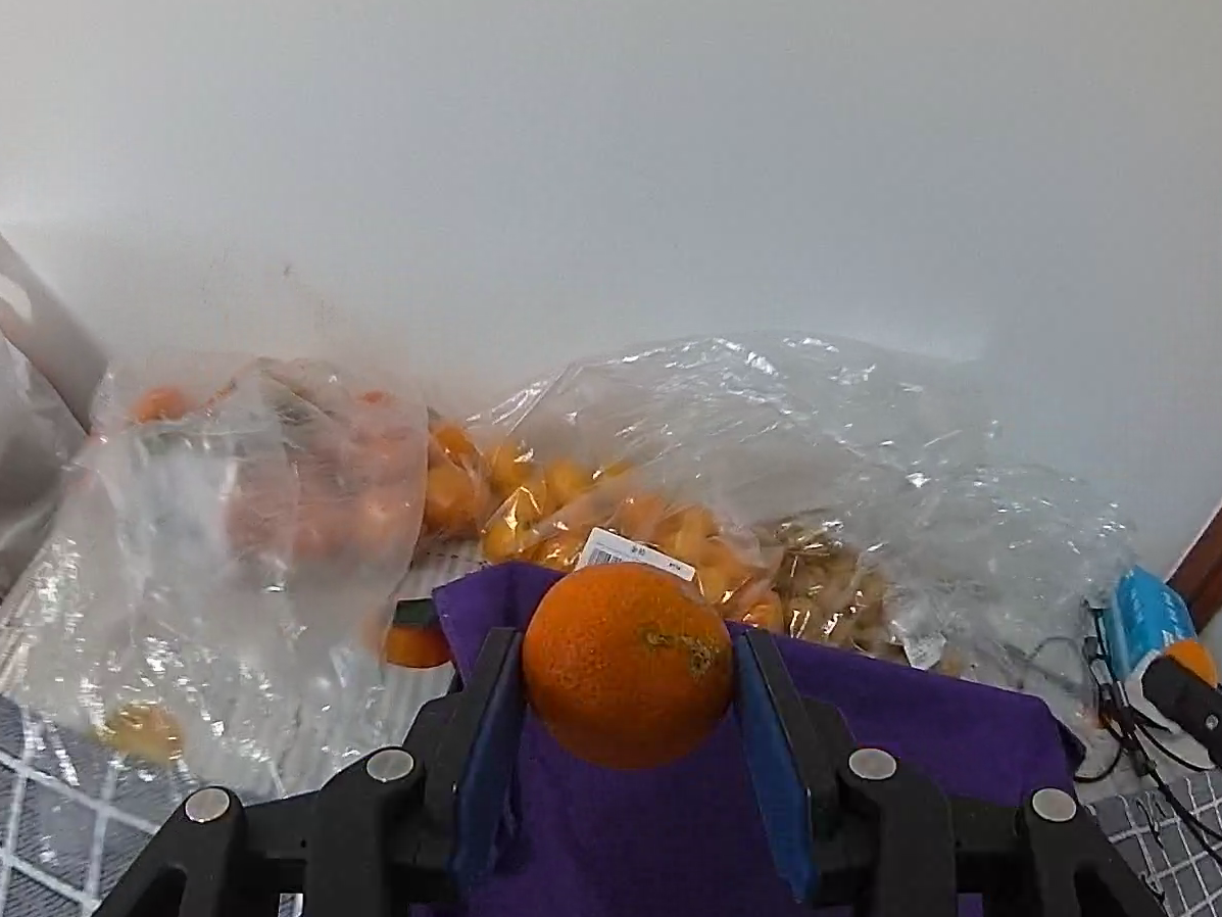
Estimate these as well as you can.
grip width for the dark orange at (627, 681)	0.037 metres
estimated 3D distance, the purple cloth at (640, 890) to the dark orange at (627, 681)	0.163 metres
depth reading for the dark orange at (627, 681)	0.099 metres
